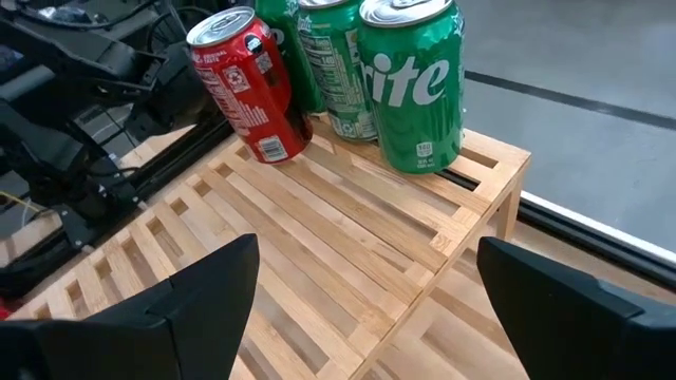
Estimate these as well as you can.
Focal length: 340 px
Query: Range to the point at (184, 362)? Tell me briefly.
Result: 6.4 centimetres or so.
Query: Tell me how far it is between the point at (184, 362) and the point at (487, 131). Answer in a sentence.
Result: It's about 180.3 centimetres.
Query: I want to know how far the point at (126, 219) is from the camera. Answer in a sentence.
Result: Its depth is about 59.5 centimetres.
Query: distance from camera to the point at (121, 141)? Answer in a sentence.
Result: I'd say 256.1 centimetres.
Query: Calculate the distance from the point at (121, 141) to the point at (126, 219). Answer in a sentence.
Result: They're about 239.6 centimetres apart.
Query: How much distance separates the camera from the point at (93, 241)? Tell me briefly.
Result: About 56.4 centimetres from the camera.
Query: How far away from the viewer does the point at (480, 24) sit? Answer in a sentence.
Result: I'd say 230.7 centimetres.
